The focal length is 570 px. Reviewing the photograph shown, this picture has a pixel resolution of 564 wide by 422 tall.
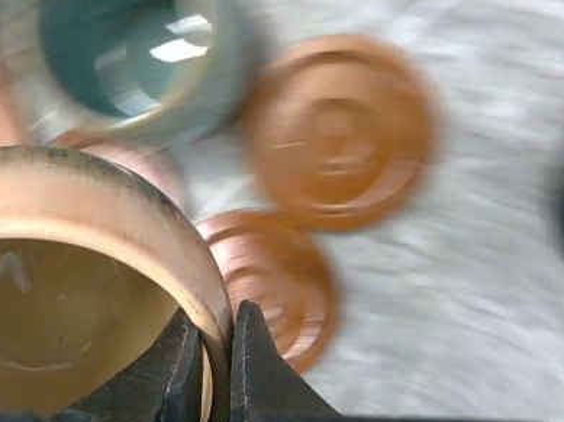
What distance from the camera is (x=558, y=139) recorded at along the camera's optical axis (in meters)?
0.317

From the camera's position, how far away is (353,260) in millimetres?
340

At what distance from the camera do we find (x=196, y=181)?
13.81 inches

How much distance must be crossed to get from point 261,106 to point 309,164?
0.142ft

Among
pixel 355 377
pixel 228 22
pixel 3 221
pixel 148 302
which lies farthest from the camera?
pixel 355 377

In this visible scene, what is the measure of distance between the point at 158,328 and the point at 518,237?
232mm

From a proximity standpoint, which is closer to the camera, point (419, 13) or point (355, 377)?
point (419, 13)

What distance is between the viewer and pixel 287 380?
0.295 ft

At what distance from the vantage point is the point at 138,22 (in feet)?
1.075

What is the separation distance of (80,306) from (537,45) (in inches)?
10.67

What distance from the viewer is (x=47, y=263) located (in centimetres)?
16.7

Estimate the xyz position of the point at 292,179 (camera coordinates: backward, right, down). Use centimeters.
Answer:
(-33.2, 0.5, -1.8)

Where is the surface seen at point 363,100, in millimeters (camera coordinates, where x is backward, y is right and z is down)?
(-324, 44, -61)

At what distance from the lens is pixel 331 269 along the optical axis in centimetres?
33.1

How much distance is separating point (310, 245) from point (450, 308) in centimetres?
8.8

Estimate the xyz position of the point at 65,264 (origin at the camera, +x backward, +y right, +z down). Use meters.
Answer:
(-0.168, -0.066, 0.016)

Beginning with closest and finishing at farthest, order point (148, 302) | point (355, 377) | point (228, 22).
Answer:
1. point (148, 302)
2. point (228, 22)
3. point (355, 377)

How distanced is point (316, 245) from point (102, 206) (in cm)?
22.6

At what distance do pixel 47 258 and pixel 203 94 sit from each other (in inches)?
4.91

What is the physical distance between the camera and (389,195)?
323 millimetres

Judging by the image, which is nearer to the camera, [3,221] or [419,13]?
[3,221]

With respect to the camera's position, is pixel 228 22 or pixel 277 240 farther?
pixel 277 240

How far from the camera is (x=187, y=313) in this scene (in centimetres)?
12.3
